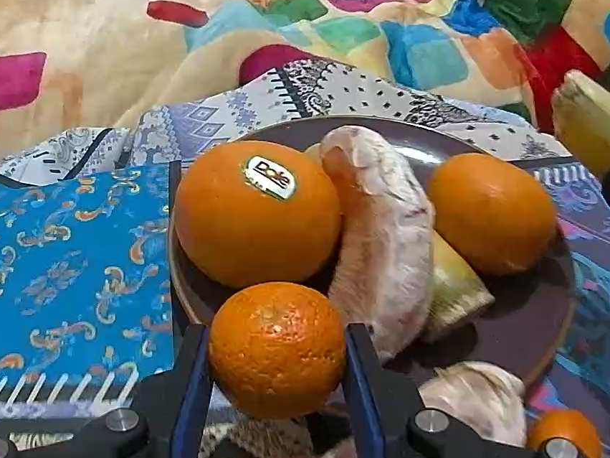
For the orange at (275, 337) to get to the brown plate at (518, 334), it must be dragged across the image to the right.
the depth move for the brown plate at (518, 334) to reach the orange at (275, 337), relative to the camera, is closer
